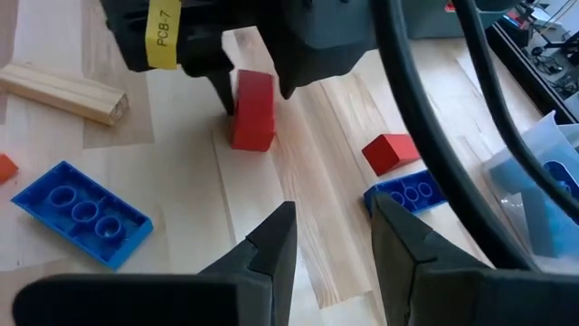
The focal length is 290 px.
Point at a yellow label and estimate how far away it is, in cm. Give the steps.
Position in the image: (161, 33)
Edge pixels: (146, 33), (177, 35)
Apparent size = sqrt((177 - 146)^2 + (35 - 33)^2) = 31 px
Real size ≈ 1.4 cm
Depth = focal length * real size / apparent size = 290 * 1.4 / 31 = 13.1 cm
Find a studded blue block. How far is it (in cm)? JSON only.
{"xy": [80, 213], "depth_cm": 16.7}
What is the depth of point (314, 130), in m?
0.270
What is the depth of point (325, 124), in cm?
27.8
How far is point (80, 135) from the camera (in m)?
0.206
